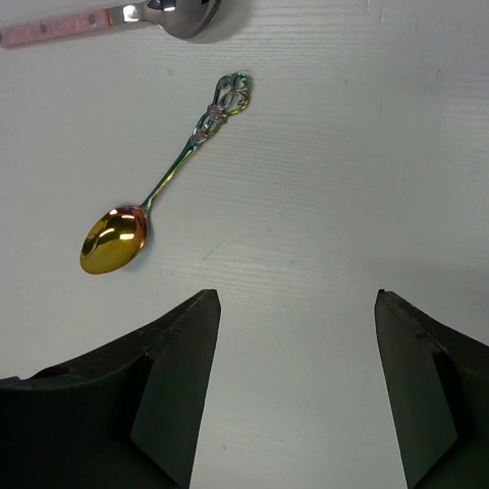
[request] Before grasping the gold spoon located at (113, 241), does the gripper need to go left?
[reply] Yep
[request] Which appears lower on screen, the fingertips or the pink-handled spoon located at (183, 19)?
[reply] The fingertips
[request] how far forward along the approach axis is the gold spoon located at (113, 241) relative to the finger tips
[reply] 12.5 cm
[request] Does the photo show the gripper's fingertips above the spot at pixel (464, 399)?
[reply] Yep
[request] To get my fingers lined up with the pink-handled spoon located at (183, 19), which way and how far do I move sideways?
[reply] Left: 7.1 cm
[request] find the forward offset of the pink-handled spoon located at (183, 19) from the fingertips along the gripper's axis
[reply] 18.6 cm
